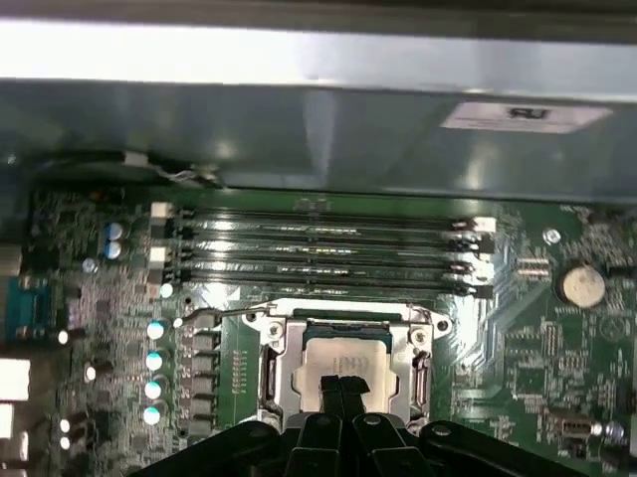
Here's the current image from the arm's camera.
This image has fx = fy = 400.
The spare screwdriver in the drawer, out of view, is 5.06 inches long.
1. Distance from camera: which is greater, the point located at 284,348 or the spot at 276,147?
the point located at 284,348
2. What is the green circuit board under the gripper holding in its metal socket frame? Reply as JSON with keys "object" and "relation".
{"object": "cpu", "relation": "in the metal socket frame"}
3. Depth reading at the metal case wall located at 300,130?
10.9 cm
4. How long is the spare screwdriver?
The spare screwdriver is 5.06 inches long.
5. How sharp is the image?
The image is somewhat soft and blurry, with bright glare on the metal.
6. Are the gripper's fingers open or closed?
Closed or nearly closed
